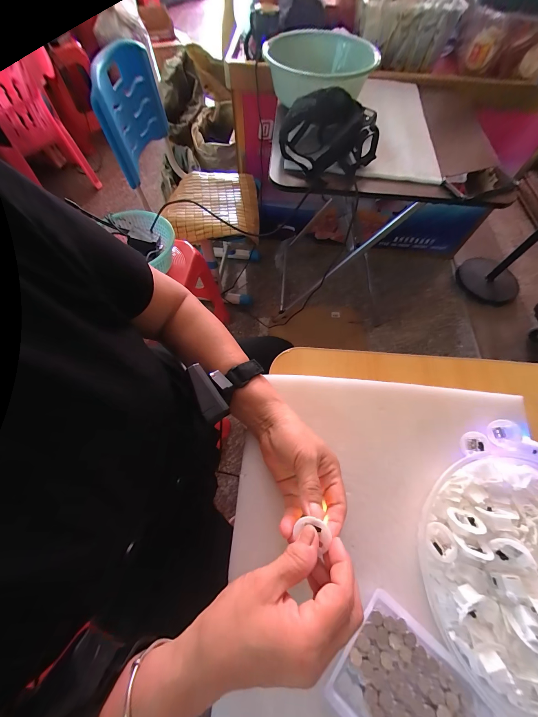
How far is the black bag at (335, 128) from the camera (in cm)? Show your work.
Opposite edges: (278, 133), (379, 133)
Real size ≈ 23.4 cm
Size in pixels = 379 − 278 = 101 px
Focal length ≈ 260 px
Depth = focal length × real size ÷ size in pixels = 260 × 23.4 ÷ 101 = 60.2 cm
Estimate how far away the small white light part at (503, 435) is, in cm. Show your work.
Opposite edges: (487, 433), (523, 434)
Real size ≈ 4.5 cm
Size in pixels = √((523 − 487)² + (434 − 433)²) = 36 px
Depth = focal length × real size ÷ size in pixels = 260 × 4.5 ÷ 36 = 32.5 cm
